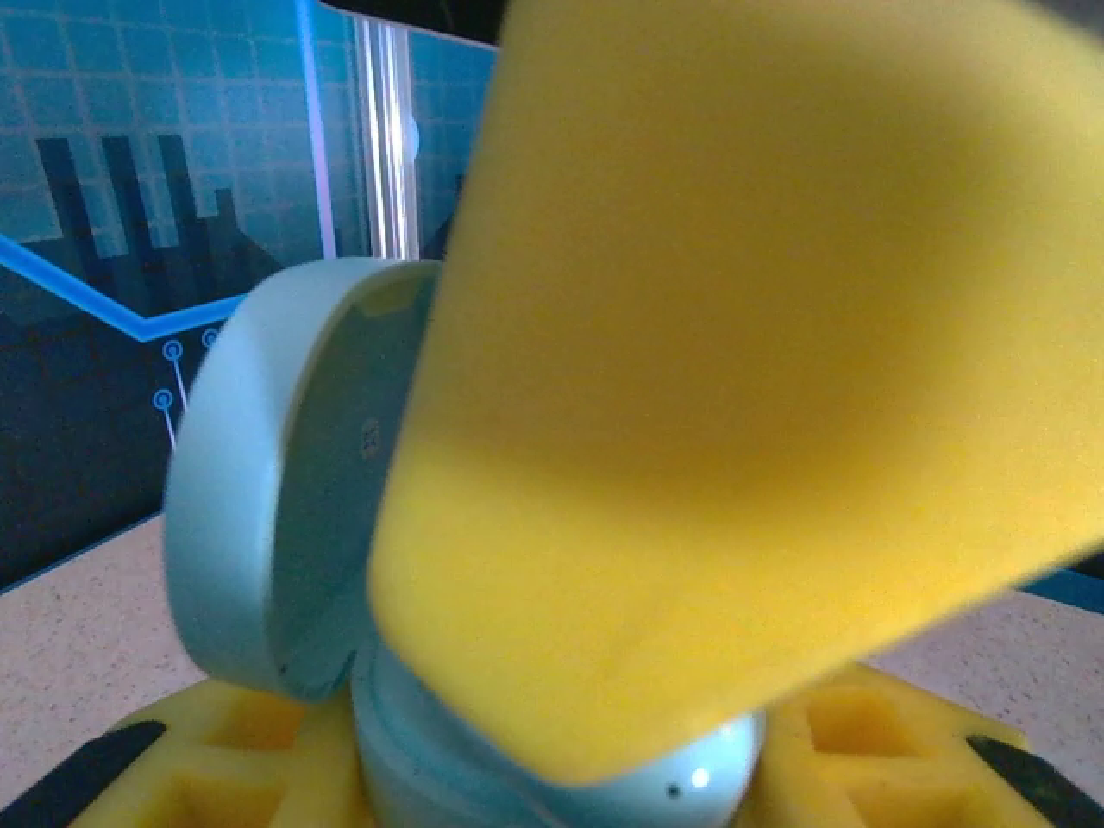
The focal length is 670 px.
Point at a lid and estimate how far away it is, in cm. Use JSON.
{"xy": [288, 430], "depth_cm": 4.5}
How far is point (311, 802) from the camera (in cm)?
5.0
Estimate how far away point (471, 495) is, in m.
0.026
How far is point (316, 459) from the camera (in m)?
0.053
